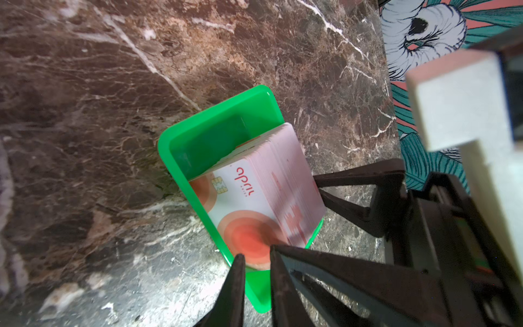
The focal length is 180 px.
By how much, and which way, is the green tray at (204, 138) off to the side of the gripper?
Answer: left by 4.2 cm
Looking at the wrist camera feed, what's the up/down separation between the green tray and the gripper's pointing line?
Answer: up by 3.5 cm
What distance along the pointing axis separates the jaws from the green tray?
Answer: 7.8 cm
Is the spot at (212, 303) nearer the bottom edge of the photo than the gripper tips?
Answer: yes
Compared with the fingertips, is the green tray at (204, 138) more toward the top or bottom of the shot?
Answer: top
